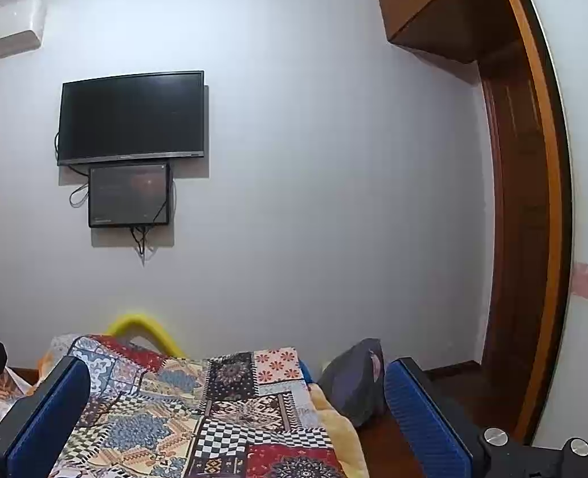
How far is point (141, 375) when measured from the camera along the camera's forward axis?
77.9cm

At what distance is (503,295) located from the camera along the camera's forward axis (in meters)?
1.844

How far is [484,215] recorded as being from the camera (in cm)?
202.2

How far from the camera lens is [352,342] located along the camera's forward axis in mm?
1829

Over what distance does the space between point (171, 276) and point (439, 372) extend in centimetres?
171.3

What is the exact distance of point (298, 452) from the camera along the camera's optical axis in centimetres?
51.2

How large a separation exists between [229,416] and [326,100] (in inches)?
60.99

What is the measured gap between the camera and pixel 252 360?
38.59 inches

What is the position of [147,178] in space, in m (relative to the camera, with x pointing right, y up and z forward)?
(-0.651, 0.282, 1.480)

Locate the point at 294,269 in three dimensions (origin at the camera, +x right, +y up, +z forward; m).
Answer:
(0.002, -0.147, 1.729)

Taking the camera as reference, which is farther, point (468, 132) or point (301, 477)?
point (468, 132)

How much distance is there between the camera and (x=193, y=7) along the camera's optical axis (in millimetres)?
1559

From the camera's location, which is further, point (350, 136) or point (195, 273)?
point (350, 136)

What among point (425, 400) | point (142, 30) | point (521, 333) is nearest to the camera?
point (425, 400)

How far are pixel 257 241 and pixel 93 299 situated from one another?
0.862 metres

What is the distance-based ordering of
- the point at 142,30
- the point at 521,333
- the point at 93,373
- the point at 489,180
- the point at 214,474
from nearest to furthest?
the point at 214,474, the point at 93,373, the point at 142,30, the point at 521,333, the point at 489,180

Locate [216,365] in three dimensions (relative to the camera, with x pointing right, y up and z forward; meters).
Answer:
(-0.229, -0.384, 1.001)

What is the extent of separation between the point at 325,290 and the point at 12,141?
1.833 metres

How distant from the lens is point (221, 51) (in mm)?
1607

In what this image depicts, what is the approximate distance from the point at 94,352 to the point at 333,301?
1235 mm

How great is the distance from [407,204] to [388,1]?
122.5 cm

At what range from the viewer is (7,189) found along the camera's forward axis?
1.358 meters

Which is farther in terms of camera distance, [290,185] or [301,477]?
[290,185]
